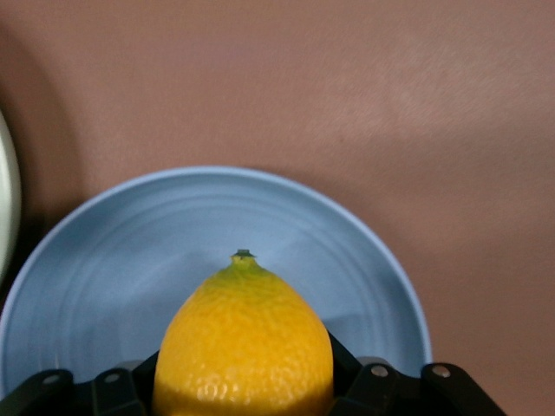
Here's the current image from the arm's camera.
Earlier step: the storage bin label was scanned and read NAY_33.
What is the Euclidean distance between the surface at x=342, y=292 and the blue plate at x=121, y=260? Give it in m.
0.106
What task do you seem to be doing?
I seem to be picking up a lemon from a blue plate or placing it there.
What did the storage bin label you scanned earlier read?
The storage bin label read NAY_33.
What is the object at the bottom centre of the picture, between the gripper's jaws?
A yellow lemon
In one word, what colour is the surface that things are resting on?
Brown
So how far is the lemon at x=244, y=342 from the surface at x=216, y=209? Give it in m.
0.074
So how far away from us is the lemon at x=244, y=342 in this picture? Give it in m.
0.093
